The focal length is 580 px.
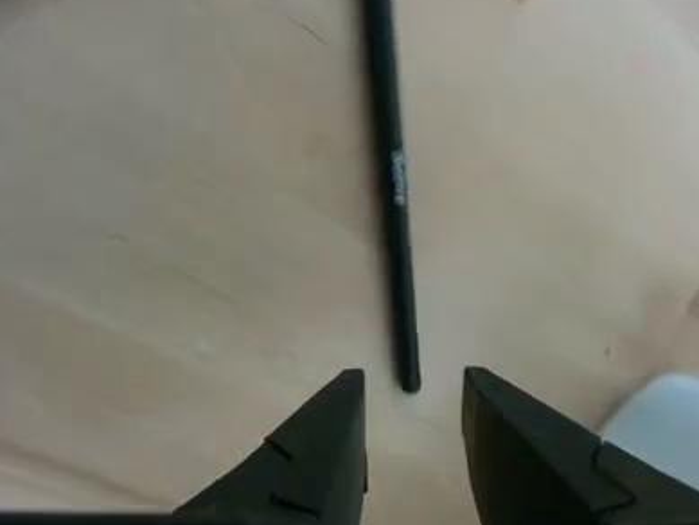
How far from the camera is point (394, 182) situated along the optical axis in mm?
133

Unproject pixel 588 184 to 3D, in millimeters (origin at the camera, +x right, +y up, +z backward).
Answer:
(63, 20, -151)

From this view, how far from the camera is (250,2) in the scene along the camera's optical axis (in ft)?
0.39

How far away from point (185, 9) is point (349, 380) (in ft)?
0.25

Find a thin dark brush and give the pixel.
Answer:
(392,157)

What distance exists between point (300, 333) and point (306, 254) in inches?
0.74

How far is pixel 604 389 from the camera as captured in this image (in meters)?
0.17

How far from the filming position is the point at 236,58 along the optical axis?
11.9 centimetres

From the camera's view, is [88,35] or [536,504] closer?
[536,504]

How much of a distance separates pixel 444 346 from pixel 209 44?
0.09 meters

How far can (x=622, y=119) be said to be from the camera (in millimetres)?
150

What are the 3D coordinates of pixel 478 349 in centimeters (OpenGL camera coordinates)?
(3.4, -2.3, -15.2)

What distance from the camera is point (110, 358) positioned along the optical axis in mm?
124

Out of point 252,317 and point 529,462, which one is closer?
point 529,462

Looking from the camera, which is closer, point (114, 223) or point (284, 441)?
point (284, 441)

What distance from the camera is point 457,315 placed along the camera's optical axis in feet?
0.48

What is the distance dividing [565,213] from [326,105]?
0.227 ft

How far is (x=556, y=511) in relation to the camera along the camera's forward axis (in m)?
0.07
